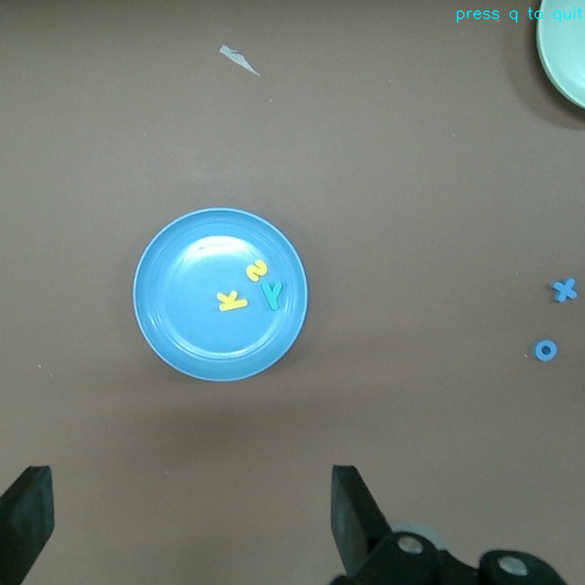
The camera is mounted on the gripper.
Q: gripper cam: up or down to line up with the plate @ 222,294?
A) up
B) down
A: A
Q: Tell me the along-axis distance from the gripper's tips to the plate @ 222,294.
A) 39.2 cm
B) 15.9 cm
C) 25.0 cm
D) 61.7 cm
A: A
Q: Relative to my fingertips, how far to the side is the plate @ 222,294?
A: 0.9 cm right.
